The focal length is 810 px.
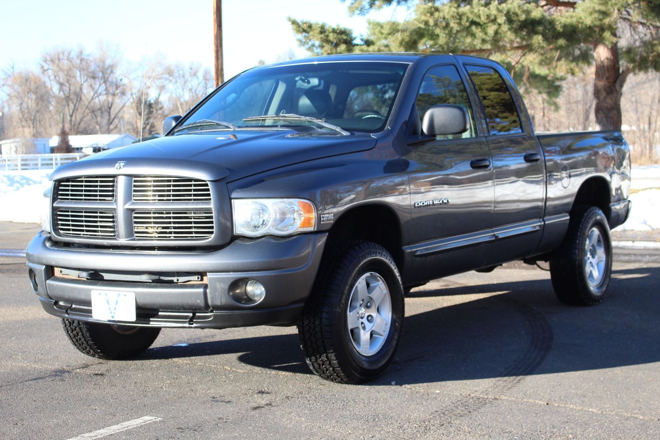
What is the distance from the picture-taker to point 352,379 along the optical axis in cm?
466

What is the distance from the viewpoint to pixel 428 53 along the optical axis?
20.1ft

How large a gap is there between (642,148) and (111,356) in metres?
38.1

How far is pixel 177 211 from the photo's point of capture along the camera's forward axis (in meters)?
4.32

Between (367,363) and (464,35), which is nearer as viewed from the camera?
(367,363)

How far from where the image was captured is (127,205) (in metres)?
4.41

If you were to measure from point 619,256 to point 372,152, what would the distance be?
6727 mm

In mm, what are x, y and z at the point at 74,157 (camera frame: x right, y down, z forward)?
(-14603, -3575, 46125)

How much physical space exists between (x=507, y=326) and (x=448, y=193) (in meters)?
1.54

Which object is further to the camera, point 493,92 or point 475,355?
point 493,92

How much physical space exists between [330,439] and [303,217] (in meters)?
1.19

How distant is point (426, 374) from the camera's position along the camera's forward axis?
4.98m

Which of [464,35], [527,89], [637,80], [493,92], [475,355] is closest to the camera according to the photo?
[475,355]

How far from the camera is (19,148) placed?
75875mm

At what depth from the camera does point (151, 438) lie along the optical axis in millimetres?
3797

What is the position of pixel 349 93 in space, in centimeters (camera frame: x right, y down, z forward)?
(13, -88, 561)

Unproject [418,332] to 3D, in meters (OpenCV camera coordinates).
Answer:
(0.69, 0.88, 6.29)

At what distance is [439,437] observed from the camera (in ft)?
12.5

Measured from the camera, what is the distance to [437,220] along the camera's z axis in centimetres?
543

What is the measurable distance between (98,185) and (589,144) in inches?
180

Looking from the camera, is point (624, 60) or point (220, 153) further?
point (624, 60)

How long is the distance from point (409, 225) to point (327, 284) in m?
0.93

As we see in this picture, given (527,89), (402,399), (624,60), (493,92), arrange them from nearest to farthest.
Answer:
(402,399), (493,92), (624,60), (527,89)
